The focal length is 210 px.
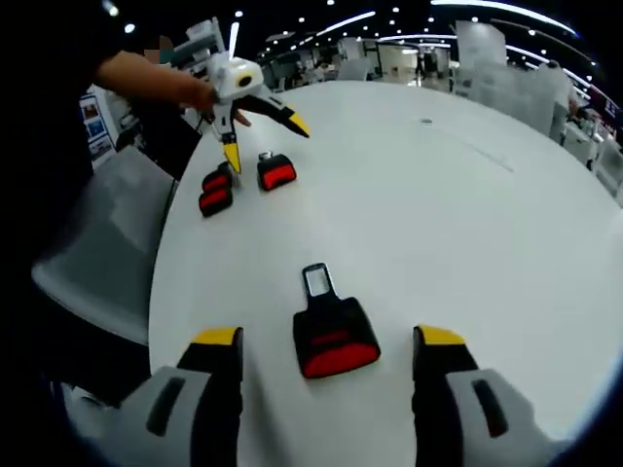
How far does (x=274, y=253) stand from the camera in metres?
0.20

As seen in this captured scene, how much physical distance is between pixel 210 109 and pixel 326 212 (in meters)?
0.28

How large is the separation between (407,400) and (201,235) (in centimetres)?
29.2

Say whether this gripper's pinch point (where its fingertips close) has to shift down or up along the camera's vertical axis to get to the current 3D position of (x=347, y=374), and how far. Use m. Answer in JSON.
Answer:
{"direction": "down", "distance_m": 0.030}

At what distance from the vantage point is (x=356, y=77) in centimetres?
122.6

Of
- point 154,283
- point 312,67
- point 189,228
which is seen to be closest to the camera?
point 154,283

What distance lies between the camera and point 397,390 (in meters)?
0.10

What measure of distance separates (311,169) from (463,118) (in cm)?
51.3

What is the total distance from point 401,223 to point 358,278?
3.02 inches

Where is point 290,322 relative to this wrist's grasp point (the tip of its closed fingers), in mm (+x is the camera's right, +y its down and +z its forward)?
(-26, 4, 25)

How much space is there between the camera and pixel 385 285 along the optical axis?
15.6 cm

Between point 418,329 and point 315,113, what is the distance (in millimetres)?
654

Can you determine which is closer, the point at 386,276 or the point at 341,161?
the point at 386,276

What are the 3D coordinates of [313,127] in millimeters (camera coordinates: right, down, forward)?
(-11, -273, 454)

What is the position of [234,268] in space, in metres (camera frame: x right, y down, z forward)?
(-0.088, 0.031, 0.200)

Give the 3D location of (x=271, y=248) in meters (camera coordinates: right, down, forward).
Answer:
(-0.049, 0.010, 0.208)

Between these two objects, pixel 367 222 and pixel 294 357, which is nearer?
pixel 294 357

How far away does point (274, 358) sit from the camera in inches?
5.21

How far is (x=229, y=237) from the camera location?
0.23 metres

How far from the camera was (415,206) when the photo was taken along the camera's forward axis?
20.7cm

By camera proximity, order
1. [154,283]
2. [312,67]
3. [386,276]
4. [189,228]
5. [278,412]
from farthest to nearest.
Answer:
[312,67], [189,228], [154,283], [386,276], [278,412]

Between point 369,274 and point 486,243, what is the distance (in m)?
0.13

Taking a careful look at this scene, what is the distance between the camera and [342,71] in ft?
4.36

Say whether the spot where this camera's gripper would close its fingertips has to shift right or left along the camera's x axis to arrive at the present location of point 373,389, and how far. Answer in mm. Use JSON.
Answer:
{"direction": "right", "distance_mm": 32}

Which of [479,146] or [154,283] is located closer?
[154,283]

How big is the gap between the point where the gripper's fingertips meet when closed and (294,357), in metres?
0.03

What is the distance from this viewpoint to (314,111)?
587 millimetres
